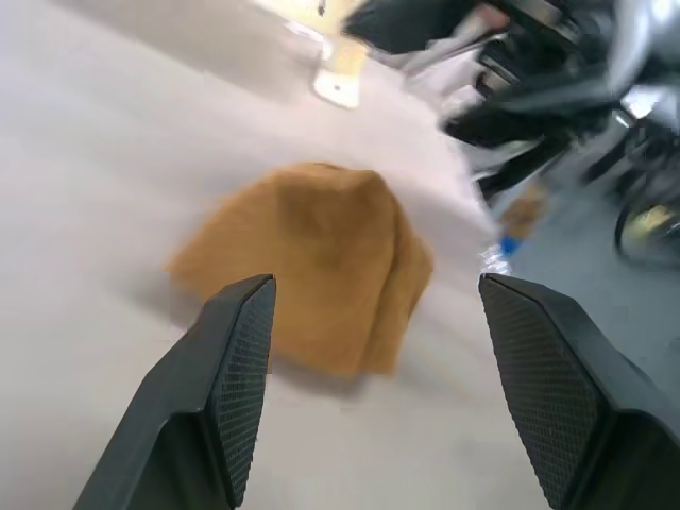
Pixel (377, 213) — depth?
Roughly 7.7 in from the viewpoint.

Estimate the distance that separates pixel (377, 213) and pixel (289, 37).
approx 14.2 in

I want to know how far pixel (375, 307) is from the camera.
The camera is 7.0 in from pixel (375, 307).

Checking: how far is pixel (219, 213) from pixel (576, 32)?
That's roughly 6.3 in.

